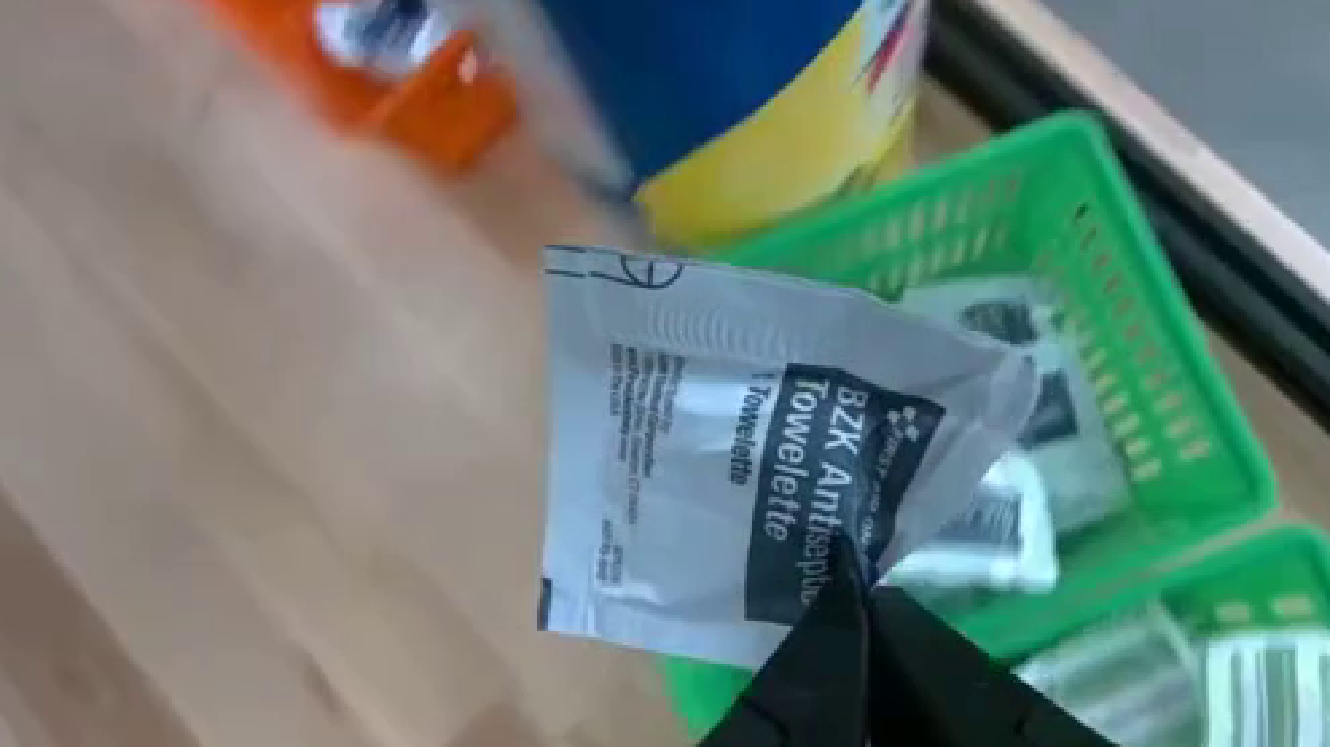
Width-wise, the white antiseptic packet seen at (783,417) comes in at 5.2 cm.
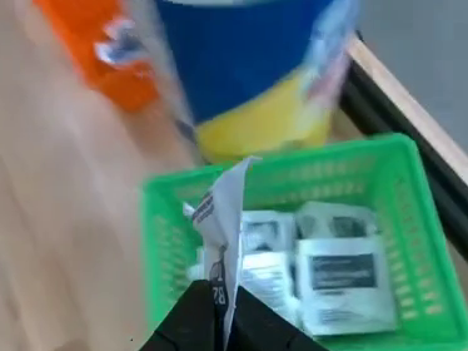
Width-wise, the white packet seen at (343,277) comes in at 5.2 cm.
